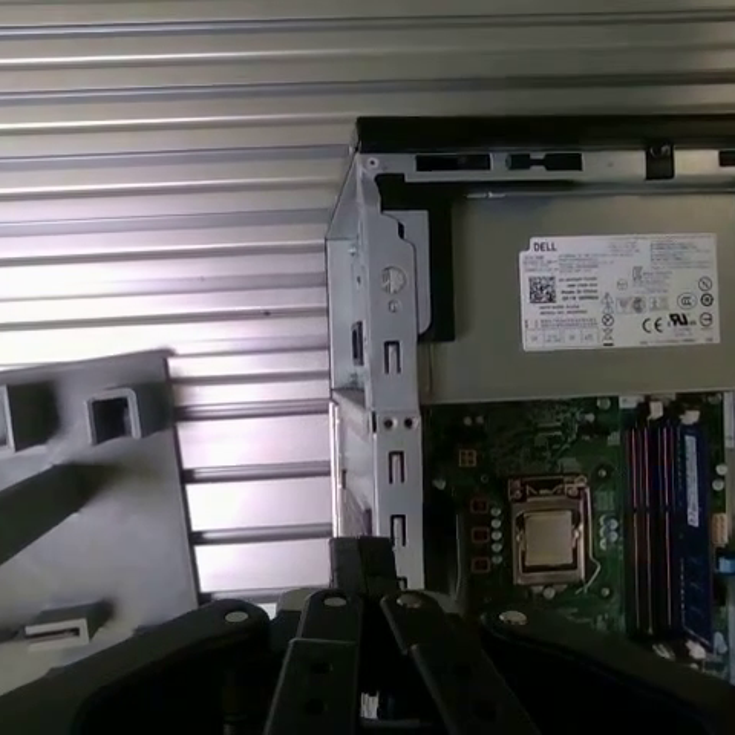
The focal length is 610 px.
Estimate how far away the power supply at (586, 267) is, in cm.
23.1
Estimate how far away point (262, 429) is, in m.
0.378
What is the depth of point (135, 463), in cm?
37.1
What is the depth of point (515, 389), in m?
0.226
